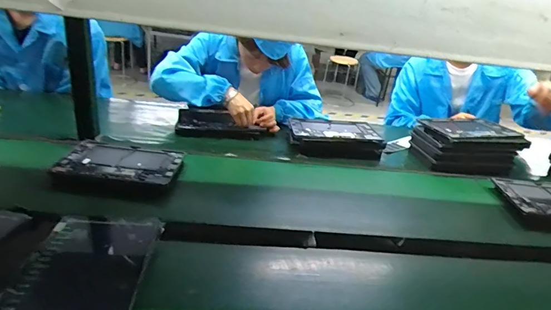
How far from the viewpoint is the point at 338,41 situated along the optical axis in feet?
0.870

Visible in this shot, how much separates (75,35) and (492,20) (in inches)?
40.39

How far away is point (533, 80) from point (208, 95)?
115.3 cm

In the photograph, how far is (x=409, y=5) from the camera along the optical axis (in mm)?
253

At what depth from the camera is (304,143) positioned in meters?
1.032

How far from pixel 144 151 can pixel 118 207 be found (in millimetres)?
200

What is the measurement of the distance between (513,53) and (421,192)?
0.752 m

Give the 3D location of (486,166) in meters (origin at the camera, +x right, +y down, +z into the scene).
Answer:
(0.582, 0.033, 1.067)

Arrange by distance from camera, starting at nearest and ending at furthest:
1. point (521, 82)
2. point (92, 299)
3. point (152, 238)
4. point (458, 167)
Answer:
point (92, 299), point (152, 238), point (458, 167), point (521, 82)

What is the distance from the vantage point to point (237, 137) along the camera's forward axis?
1.115 m

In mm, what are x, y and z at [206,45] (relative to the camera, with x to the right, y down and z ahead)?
(-215, -342, 1209)

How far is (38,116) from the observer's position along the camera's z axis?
1293mm

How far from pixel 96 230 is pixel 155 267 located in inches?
5.13

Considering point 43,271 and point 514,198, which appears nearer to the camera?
point 43,271

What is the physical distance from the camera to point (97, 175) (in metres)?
0.816

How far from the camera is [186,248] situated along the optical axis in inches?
26.72

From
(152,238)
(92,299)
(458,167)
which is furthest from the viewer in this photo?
(458,167)

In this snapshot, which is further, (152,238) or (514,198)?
(514,198)

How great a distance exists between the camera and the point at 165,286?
0.587m

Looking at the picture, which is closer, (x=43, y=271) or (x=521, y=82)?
(x=43, y=271)

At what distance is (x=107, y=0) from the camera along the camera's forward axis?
0.750 feet

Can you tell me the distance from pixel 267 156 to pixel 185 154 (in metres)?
0.224

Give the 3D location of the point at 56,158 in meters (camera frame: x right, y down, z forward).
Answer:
(-0.498, 0.008, 0.879)
